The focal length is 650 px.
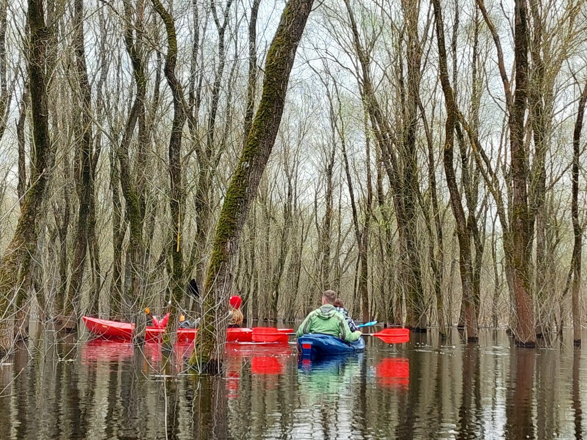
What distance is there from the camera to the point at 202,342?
883 cm

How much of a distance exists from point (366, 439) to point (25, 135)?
17.6m

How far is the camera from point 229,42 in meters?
17.2

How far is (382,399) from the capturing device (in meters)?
7.97

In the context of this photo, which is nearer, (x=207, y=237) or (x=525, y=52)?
(x=207, y=237)

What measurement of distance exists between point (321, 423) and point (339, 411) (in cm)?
77

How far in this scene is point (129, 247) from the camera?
1602 cm

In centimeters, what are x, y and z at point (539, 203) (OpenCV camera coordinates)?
(662, -45, 1744)

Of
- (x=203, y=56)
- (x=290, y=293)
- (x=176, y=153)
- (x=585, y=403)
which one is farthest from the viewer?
(x=290, y=293)

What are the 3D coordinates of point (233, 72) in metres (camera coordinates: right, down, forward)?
(-1.50, -3.68, 16.12)

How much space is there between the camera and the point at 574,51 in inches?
653

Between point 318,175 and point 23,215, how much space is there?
88.9 ft

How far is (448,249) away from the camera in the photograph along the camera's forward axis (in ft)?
92.7

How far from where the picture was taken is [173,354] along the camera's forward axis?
11469 mm

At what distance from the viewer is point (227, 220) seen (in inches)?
355

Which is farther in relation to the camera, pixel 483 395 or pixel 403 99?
pixel 403 99

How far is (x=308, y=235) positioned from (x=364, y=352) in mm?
29193

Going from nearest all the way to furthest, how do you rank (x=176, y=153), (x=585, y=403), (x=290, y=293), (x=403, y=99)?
(x=585, y=403) → (x=176, y=153) → (x=403, y=99) → (x=290, y=293)

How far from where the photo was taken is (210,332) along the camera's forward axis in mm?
8711

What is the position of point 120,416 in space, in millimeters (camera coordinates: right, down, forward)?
(-1695, 1925, 6348)

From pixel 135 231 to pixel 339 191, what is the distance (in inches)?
967

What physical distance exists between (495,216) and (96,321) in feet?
66.0

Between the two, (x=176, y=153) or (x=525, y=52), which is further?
(x=525, y=52)
